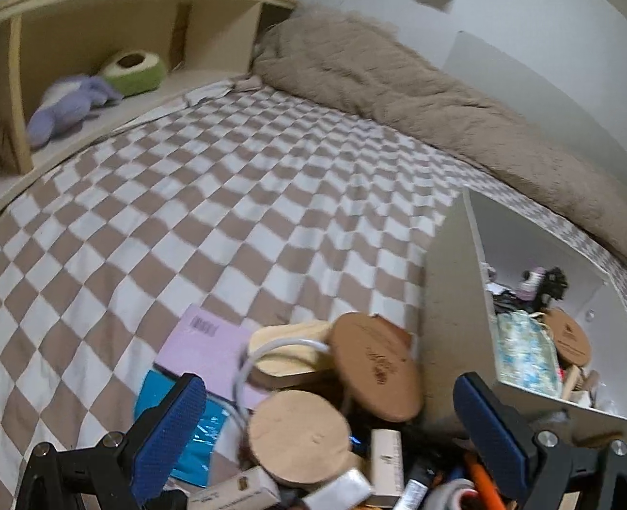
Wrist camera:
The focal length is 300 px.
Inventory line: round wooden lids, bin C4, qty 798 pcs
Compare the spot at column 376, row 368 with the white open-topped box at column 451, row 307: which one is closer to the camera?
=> That's the spot at column 376, row 368.
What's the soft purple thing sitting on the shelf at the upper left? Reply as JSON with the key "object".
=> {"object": "plush toy"}
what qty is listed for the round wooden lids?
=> The listed quantity is 798 pcs.
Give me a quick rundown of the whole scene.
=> A gripper with two blue-padded fingers is over a bed with a brown-and-white checked cover. A pile of small items, including round wooden pieces, little boxes and a lilac packet, lies near the fingers, with an open box of more odds and ends on the right. Behind are a shelf with soft toys on the left and a rolled beige quilt along the wall.
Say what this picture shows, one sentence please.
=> A gripper's view of a checked bed with a heap of small household items and an open pale box on it.
